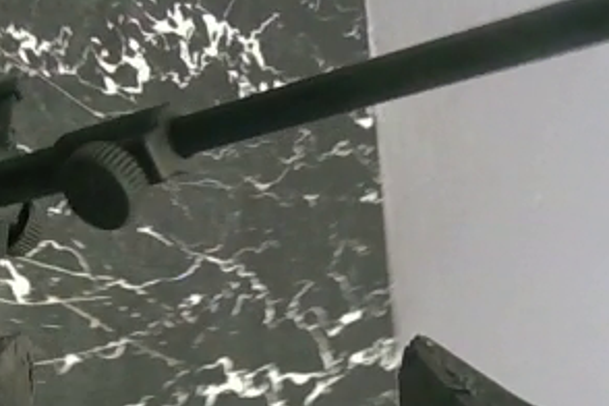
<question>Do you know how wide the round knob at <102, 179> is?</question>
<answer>Approximately 21 mm.</answer>
